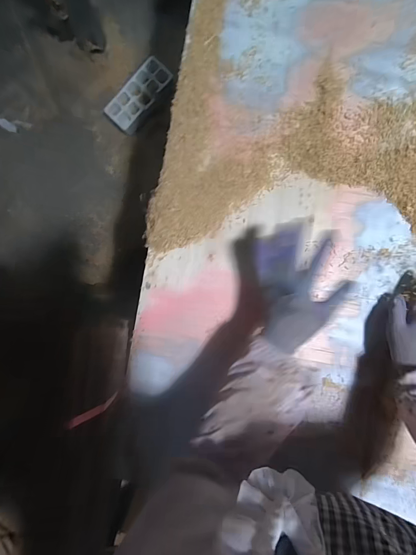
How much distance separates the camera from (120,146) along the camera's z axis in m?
1.234

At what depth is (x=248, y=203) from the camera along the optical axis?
510mm

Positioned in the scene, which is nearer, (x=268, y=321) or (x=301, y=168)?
(x=268, y=321)

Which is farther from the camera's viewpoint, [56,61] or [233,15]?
[56,61]

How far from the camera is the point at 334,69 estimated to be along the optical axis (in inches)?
19.74

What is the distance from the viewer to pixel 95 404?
399 millimetres

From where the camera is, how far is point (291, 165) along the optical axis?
1.658 ft

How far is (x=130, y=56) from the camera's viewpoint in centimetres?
119.9

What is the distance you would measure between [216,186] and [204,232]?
0.078 metres

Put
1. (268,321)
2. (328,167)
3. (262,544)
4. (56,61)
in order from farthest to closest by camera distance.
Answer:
(56,61) → (328,167) → (268,321) → (262,544)

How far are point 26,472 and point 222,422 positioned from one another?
0.259 meters

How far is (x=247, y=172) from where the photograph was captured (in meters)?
0.506

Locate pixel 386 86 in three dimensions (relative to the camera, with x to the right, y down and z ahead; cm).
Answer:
(29.8, -31.8, 49.6)

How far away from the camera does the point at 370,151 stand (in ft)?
1.638

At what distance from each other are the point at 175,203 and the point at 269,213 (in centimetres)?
16.0

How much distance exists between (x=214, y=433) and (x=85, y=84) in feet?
4.458

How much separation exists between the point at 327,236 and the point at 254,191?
0.177m

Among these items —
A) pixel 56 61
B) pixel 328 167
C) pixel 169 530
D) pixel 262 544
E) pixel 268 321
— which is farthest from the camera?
pixel 56 61

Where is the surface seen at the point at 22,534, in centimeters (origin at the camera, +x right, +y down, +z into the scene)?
(-22.5, 31.2, 36.3)

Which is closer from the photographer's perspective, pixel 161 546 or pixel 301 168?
pixel 161 546

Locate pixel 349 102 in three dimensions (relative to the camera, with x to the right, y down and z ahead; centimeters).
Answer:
(23.7, -29.4, 49.9)

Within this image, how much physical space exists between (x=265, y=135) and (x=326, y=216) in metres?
0.172

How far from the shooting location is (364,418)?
0.511 m
